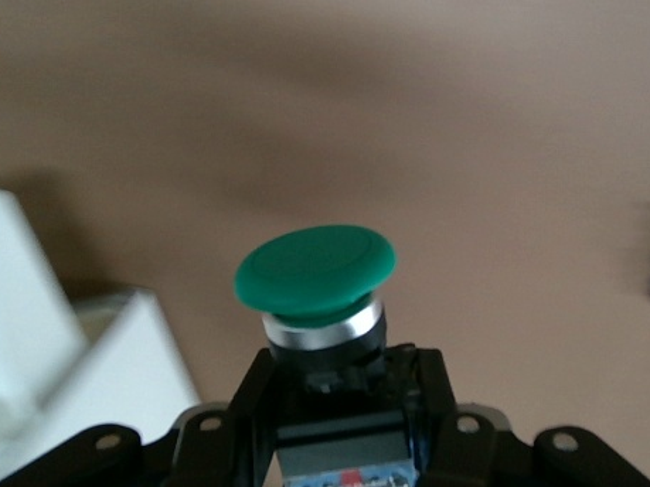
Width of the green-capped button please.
3.9 cm
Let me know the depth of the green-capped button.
13.0 cm
